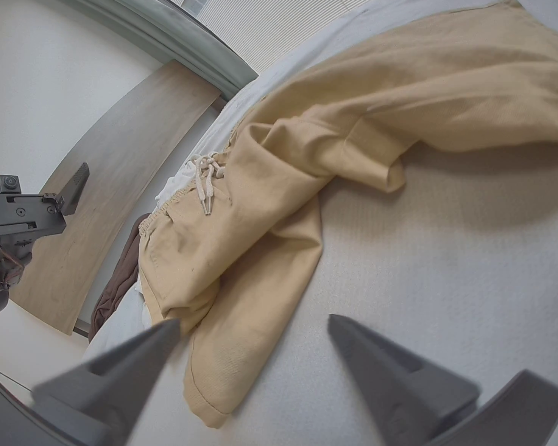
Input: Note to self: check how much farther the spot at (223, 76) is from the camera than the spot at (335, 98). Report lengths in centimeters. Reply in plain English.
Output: Estimated 83.5 cm.
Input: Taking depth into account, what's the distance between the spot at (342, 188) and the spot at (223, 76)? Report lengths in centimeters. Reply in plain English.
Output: 124.5 cm
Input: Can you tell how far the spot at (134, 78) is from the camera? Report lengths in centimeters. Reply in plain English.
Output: I'd say 75.7 cm.
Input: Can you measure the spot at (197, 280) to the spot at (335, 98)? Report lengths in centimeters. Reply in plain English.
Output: I'd say 15.5 cm.
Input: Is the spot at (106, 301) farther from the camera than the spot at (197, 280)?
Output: yes
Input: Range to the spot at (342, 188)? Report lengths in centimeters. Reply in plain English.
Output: Estimated at 11.9 cm.
